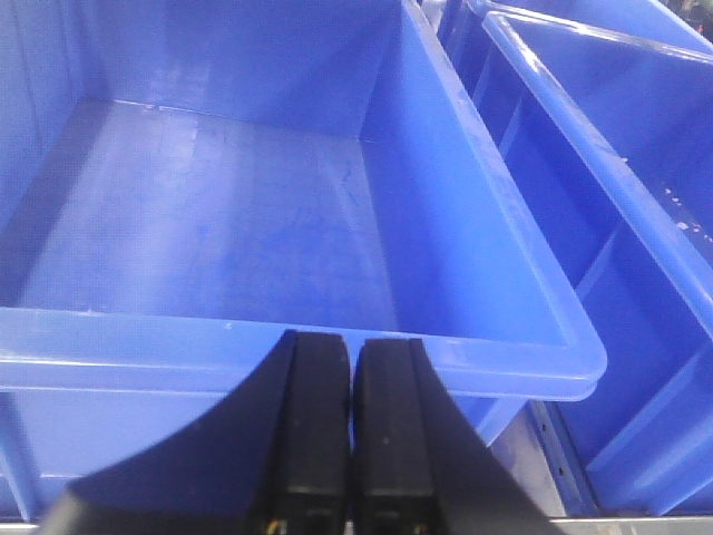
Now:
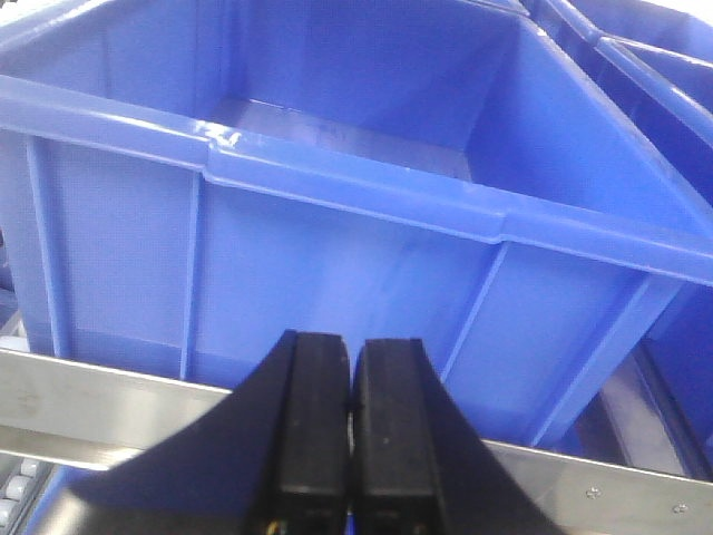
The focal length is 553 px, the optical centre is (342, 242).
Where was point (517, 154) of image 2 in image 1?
[402, 164]
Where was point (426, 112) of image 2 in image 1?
[312, 102]
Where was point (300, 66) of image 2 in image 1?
[165, 61]
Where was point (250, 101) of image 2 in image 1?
[113, 102]
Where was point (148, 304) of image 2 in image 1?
out of view
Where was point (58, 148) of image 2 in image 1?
out of view
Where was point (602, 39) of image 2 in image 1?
[489, 14]
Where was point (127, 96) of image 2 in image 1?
out of view
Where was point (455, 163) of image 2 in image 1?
[349, 154]
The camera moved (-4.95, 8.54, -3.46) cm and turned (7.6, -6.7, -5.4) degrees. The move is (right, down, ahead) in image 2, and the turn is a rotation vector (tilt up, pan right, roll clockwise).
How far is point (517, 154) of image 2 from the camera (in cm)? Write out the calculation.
Match in image 1: (402, 164)
Lens distortion: small
Without the rotation = (402, 164) rotated by (-7.6, 6.7, 5.4) degrees = (471, 246)
Parallax in y = 246 - 154 = 92 px
Pixels from centre = 246 - 242 = 4 px
Depth = (focal length * move down - pixels from centre * move ahead) / parallax = (553 * 8.54 - 4 * (-3.46)) / 92 = (4722.62 - (-13.84)) / 92 = 4736.46 / 92 = 51.5 cm
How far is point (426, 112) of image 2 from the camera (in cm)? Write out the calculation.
Match in image 1: (312, 102)
Lens distortion: small
Without the rotation = (312, 102) rotated by (-7.6, 6.7, 5.4) degrees = (386, 179)
Parallax in y = 179 - 112 = 67 px
Pixels from centre = 179 - 242 = -63 px
Depth = (focal length * move down - pixels from centre * move ahead) / parallax = (553 * 8.54 - (-63) * (-3.46)) / 67 = (4722.62 - 217.98) / 67 = 4504.64 / 67 = 67.2 cm
